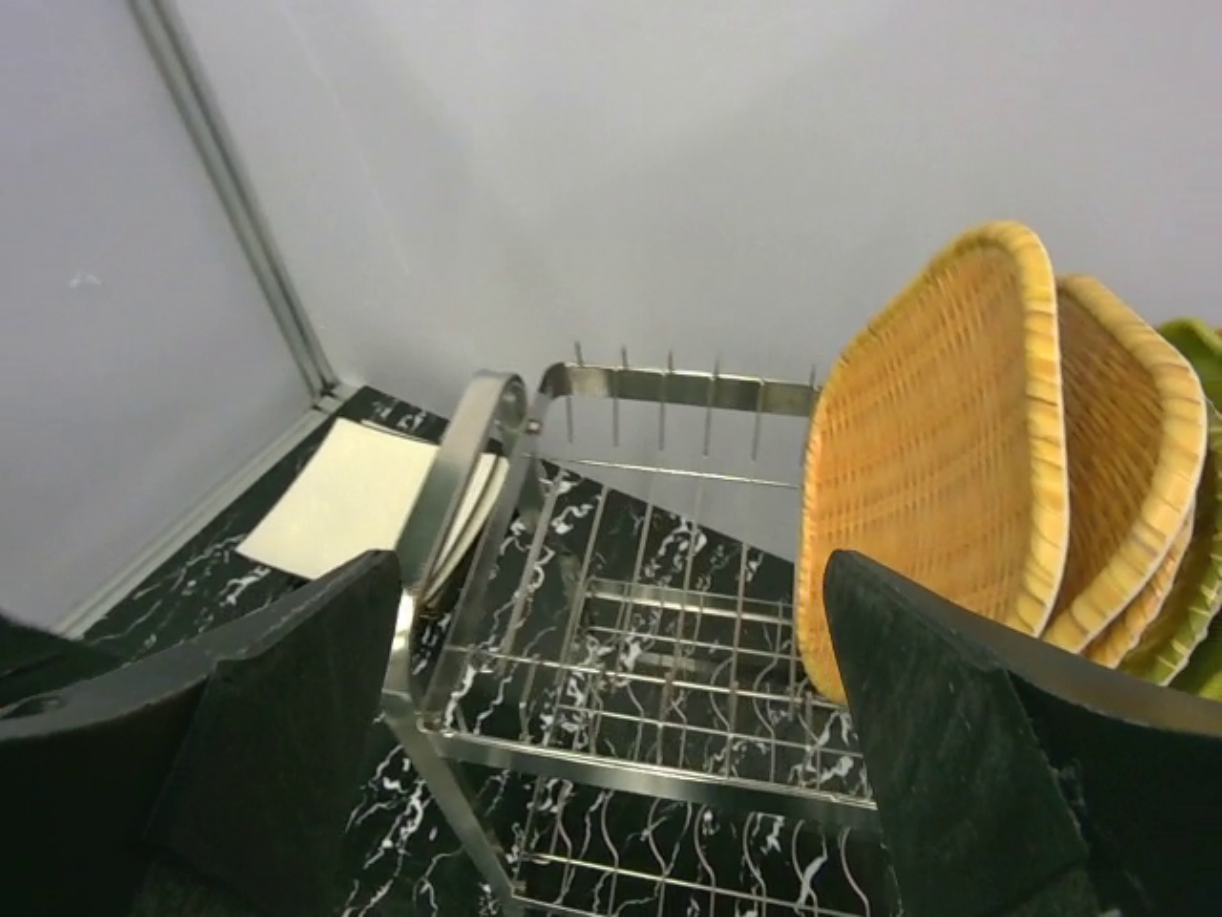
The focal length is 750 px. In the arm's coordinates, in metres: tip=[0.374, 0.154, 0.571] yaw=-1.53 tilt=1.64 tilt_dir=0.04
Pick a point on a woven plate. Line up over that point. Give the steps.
Woven plate: pixel (1135, 400)
Where the gripper would land: below the picture
Gap right in the picture ~ 0.175 m
Gap up in the picture ~ 0.100 m
Picture right, in the arm's axes = (cos(yaw), sin(yaw)) = (cos(-1.53), sin(-1.53)) = (0.041, -0.999)
Picture up, in the arm's axes = (-sin(yaw), cos(yaw)) = (0.999, 0.041)
Move = gap right * picture right + gap up * picture up = 0.175 * (0.041, -0.999) + 0.100 * (0.999, 0.041) = (0.107, -0.171) m
New position = tip + move = (0.374, 0.154) + (0.107, -0.171) = (0.481, -0.017) m
Length of the move = sqrt(0.107**2 + (-0.171)**2) = 0.202 m
Lined up to begin with (within 0.02 m)? 0.202 >= 0.02, so no
